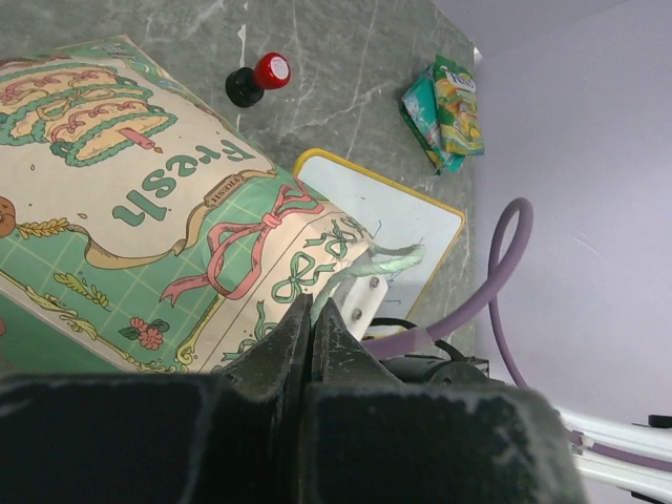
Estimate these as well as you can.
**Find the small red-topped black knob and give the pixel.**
(258, 80)

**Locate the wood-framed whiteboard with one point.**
(404, 215)

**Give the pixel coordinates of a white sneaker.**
no white sneaker in this image

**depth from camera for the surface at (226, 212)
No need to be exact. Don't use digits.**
twenty-one centimetres

